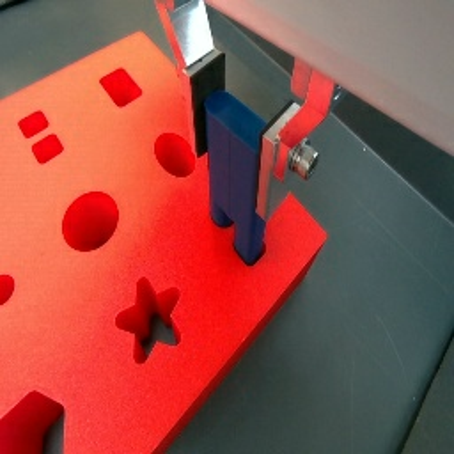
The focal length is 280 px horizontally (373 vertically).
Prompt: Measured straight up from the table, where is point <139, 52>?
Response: 50 mm

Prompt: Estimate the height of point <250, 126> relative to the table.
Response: 121 mm

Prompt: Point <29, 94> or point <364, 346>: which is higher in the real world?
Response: point <29, 94>

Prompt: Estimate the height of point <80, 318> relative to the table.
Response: 51 mm

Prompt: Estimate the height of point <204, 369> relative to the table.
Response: 50 mm

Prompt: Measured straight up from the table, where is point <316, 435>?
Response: 0 mm

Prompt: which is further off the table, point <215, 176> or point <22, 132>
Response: point <215, 176>

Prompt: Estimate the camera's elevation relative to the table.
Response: 208 mm

